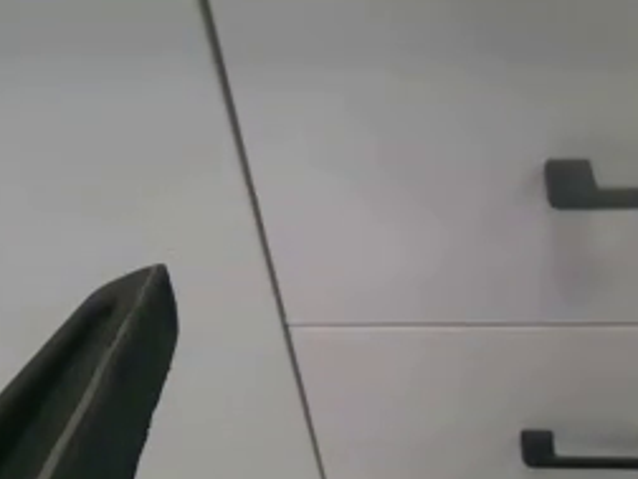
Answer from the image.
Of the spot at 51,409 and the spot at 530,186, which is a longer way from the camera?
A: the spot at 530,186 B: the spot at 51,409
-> A
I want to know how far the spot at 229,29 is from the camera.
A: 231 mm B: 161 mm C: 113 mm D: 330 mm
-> D
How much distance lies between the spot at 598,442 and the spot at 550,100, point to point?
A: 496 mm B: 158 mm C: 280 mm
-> C
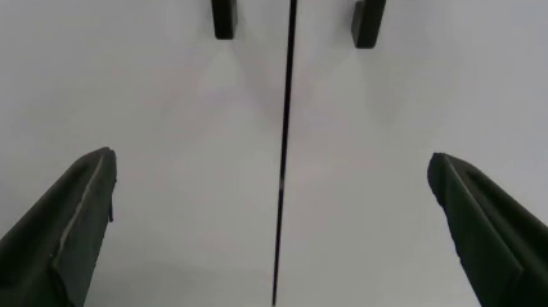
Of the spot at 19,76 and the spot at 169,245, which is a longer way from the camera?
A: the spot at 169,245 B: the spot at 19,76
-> A
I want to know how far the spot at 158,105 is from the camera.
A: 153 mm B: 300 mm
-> B
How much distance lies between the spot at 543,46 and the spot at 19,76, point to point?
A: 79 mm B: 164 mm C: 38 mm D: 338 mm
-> D
